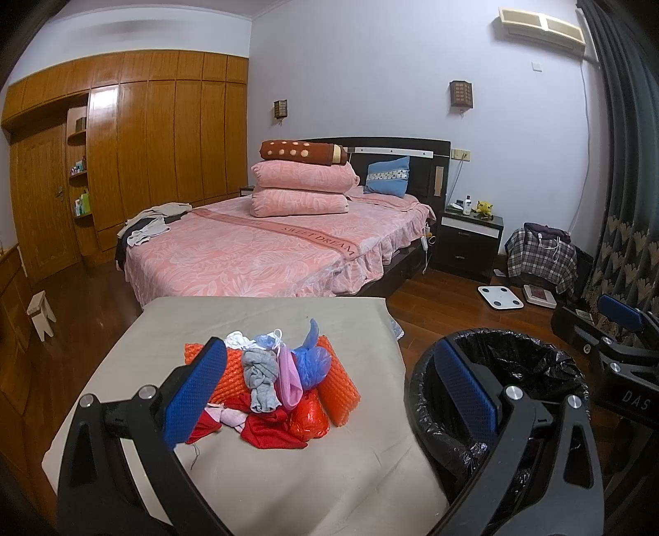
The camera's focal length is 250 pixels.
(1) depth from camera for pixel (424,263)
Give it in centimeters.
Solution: 189.5 centimeters
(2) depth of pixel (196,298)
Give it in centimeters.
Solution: 56.5 centimeters
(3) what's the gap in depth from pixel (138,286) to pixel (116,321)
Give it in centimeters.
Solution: 19.5 centimeters
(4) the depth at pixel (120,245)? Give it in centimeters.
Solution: 126.8 centimeters
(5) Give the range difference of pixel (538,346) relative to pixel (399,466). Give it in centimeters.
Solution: 13.1 centimeters
